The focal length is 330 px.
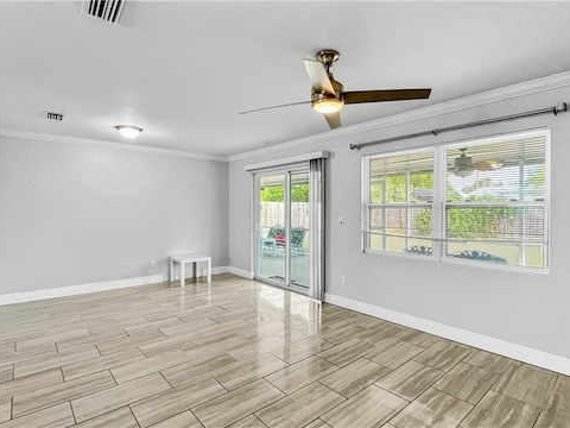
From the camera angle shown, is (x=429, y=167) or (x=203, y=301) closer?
(x=429, y=167)

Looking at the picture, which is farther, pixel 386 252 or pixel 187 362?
pixel 386 252

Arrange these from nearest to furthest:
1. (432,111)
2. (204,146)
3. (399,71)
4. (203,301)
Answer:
(399,71)
(432,111)
(203,301)
(204,146)

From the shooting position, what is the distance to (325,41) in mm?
2236

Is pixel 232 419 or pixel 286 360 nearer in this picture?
pixel 232 419

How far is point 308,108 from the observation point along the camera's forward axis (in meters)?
3.73

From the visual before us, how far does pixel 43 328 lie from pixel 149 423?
2521 millimetres

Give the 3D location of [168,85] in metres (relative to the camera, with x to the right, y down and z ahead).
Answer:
(-1.08, -1.19, 3.02)

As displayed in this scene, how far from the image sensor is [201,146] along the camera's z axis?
19.2ft

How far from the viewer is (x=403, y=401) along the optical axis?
245cm

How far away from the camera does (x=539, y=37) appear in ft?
7.25

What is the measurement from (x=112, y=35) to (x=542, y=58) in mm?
3120

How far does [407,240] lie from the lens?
4.01 metres

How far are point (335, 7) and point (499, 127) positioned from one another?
228cm

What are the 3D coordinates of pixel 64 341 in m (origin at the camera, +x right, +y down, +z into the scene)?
(-2.33, 1.35, 3.44)

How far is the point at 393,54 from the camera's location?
2.43 meters

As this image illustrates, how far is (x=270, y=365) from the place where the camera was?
2950 millimetres

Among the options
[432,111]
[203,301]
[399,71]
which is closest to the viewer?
[399,71]

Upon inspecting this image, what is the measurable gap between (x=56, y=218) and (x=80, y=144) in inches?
48.2

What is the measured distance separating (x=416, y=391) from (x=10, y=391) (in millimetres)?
3134

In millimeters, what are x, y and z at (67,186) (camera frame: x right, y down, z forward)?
(-3435, -440, 5133)

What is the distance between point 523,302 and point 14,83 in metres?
5.09

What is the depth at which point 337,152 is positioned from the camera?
4.78 m
